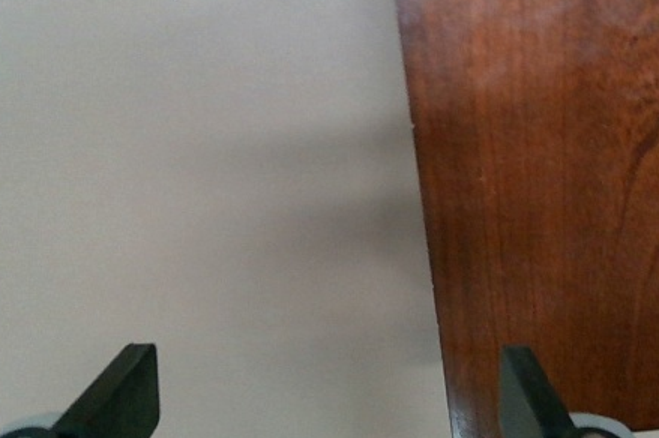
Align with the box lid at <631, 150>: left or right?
Right
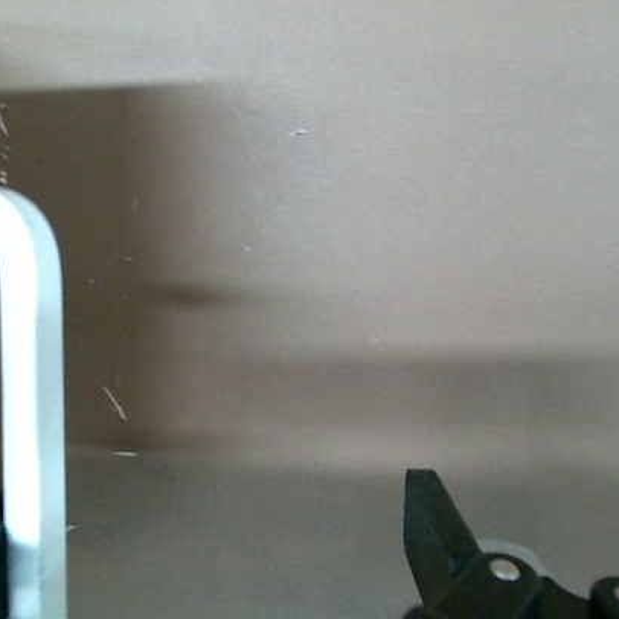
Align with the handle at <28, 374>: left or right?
Left
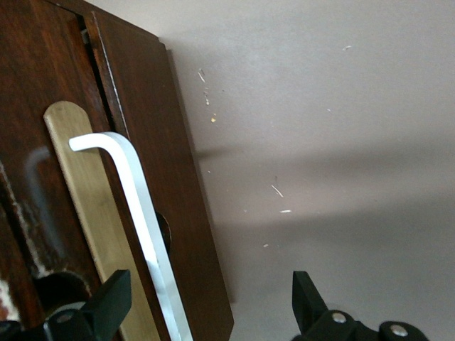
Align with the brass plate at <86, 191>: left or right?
Left
